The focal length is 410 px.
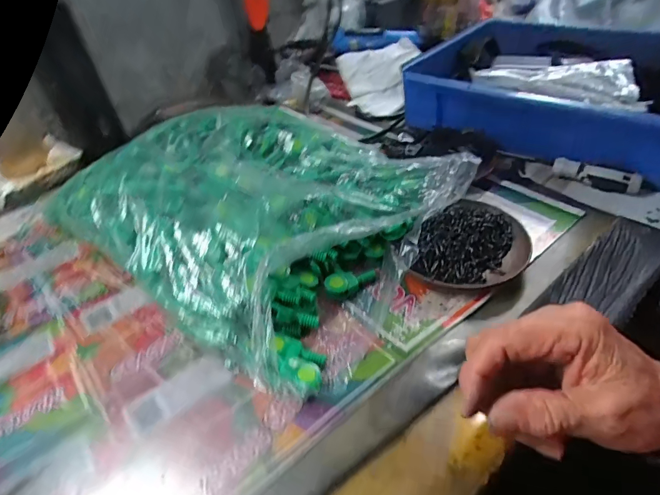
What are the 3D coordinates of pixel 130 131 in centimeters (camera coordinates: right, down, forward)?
(-33.2, -19.3, 68.7)

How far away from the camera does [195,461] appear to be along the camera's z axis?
0.248 metres

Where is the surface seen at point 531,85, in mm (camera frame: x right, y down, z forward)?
(217, -174, 444)

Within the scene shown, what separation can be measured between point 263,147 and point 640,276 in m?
0.345

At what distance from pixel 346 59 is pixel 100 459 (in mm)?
697

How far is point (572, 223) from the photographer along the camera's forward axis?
378 mm

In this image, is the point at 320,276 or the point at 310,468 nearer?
the point at 310,468

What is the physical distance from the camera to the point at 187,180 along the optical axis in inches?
14.73

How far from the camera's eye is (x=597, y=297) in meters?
0.303

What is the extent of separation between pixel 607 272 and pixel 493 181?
0.159 m

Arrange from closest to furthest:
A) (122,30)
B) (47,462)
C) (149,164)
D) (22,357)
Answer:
1. (47,462)
2. (22,357)
3. (149,164)
4. (122,30)

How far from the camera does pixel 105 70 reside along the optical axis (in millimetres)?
633

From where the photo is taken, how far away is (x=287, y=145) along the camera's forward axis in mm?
412

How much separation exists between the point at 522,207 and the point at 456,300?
0.149 m

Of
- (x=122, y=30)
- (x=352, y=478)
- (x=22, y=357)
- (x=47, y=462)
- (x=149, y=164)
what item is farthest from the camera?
(x=122, y=30)

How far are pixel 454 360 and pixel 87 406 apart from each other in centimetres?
25.2

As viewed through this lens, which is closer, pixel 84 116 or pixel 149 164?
pixel 149 164

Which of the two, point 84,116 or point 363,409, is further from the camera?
point 84,116

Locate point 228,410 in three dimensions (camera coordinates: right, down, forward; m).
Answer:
(-0.066, 0.107, 0.270)

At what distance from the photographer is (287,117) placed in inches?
18.41

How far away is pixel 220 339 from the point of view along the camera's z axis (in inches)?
11.10

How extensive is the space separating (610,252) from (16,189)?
2.078ft

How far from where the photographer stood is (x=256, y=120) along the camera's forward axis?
0.427 m
